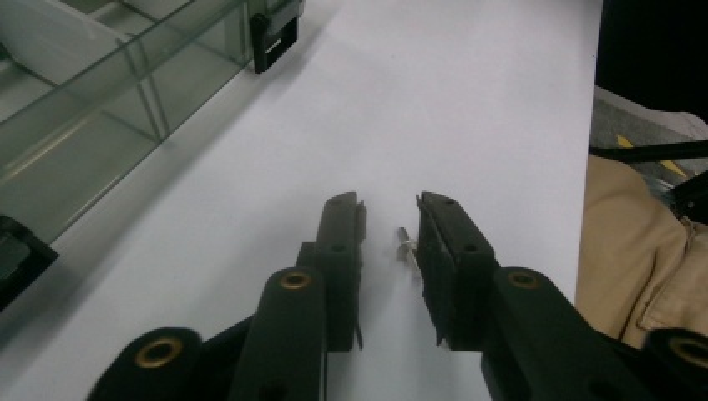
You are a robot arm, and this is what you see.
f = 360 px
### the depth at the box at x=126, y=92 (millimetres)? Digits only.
94

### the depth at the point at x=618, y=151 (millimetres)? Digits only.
1120

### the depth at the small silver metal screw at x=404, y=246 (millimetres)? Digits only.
122

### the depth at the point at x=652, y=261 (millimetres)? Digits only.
250

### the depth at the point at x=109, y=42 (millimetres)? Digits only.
92

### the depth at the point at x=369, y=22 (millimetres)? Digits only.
184

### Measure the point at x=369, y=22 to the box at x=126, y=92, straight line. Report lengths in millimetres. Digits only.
129

